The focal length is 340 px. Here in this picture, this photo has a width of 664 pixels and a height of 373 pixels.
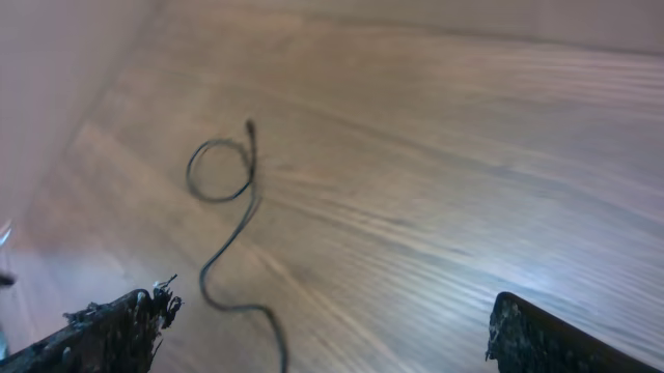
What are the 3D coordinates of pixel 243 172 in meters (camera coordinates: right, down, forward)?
(-0.132, -0.019, 0.519)

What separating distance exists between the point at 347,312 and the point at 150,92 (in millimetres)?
648

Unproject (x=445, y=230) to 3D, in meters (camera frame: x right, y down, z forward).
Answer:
(0.123, 0.048, 0.356)

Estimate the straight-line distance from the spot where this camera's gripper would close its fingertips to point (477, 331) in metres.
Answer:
0.28

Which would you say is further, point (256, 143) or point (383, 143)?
point (256, 143)

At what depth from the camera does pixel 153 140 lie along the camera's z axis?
2.176 ft

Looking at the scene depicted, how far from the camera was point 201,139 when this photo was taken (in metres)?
0.59

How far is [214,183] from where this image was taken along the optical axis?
1.768 feet

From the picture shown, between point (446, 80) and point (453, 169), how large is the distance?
0.403ft

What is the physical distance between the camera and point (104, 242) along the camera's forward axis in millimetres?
616

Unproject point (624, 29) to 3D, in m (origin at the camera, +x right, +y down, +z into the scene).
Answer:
(0.304, -0.161, 0.345)

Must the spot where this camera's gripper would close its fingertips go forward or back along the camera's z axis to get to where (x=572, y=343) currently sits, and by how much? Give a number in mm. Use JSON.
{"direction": "back", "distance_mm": 30}

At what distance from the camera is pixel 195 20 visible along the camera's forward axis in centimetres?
76.4

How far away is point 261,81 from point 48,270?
1.877 ft

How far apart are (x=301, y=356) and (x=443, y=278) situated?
0.18 metres

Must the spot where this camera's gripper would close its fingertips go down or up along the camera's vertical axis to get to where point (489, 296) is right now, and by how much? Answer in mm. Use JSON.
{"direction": "down", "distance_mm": 71}

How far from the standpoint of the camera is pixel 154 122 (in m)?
0.68

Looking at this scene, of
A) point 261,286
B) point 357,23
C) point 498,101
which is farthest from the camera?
point 357,23

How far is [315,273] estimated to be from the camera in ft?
1.32

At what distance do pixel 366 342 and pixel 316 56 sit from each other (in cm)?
42.1

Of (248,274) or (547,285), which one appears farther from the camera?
(248,274)

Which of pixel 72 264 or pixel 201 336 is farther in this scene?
pixel 72 264

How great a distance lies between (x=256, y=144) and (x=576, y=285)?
43.2 cm

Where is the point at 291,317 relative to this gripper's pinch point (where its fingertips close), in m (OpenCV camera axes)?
(-0.045, 0.122, 0.303)

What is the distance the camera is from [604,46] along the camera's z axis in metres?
0.35

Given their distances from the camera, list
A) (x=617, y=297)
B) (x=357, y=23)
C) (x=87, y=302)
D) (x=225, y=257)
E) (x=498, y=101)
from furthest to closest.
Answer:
(x=87, y=302) > (x=357, y=23) > (x=225, y=257) > (x=498, y=101) > (x=617, y=297)

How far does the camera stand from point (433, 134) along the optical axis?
1.317ft
